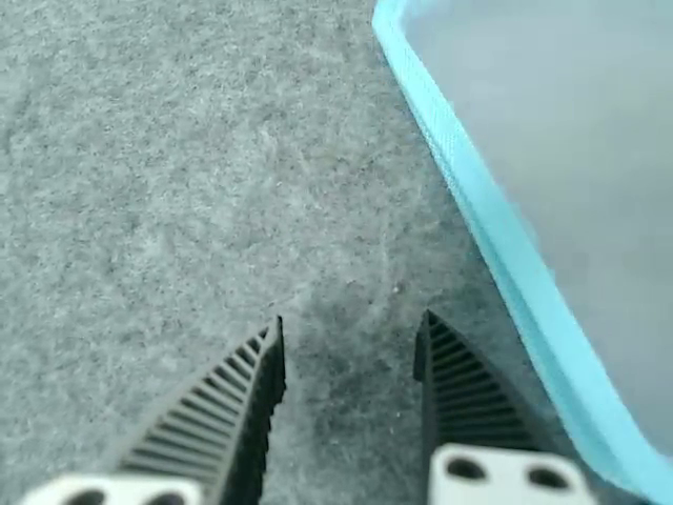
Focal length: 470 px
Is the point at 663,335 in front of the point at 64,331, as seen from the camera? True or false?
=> true
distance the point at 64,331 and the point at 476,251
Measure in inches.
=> 5.7 inches
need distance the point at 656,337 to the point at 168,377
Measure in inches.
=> 6.0 inches
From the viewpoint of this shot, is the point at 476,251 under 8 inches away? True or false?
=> true
